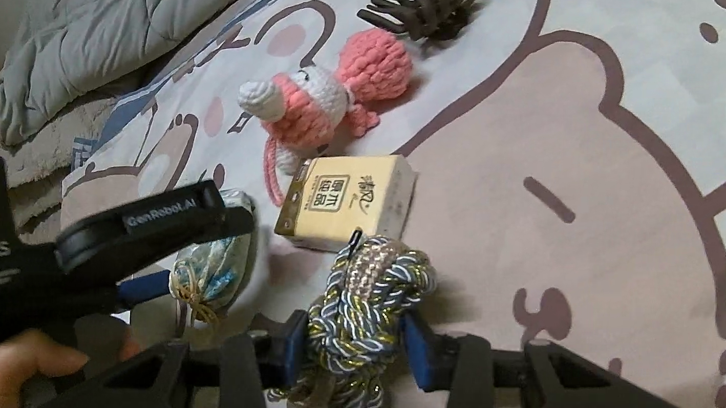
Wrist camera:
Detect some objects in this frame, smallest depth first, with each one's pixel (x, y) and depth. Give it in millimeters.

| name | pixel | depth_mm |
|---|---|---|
| yellow tissue pack | [327, 199] | 214 |
| pink crochet doll | [301, 111] | 215 |

